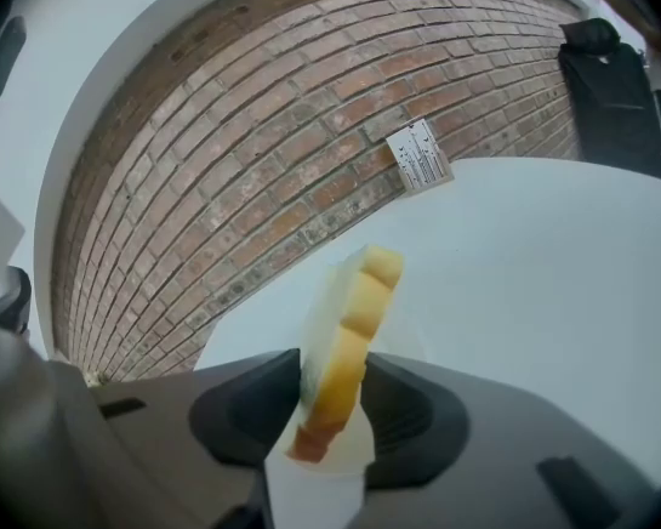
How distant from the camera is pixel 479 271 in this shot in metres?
0.14

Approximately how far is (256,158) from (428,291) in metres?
0.40

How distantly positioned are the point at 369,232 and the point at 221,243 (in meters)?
0.34

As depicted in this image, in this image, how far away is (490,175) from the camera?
0.23 metres

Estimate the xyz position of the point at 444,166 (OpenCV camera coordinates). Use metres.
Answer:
(0.221, -0.191, 0.297)

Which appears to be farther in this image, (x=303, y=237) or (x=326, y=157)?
(x=303, y=237)

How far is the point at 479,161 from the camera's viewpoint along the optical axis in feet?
0.93

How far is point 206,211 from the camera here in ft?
1.22

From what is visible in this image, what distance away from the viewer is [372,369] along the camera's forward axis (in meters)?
0.08

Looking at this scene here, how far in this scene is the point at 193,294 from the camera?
44.9 cm

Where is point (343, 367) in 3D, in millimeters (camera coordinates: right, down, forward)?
(7, 52, 87)

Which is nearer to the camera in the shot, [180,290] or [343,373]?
[343,373]

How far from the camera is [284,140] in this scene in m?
0.33

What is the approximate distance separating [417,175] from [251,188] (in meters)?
0.35

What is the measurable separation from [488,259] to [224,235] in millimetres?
479

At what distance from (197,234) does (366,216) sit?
41.1 centimetres

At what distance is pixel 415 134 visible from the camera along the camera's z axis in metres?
0.30

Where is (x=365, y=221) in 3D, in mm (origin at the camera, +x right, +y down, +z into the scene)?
(79, -97, 403)

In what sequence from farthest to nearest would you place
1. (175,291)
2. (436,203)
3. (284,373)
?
(175,291)
(436,203)
(284,373)

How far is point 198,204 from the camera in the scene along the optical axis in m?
0.36

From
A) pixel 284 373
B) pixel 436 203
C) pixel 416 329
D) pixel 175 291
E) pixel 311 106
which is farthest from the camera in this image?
pixel 175 291

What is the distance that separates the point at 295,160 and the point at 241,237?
0.688 feet

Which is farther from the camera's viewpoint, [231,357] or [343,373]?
[231,357]
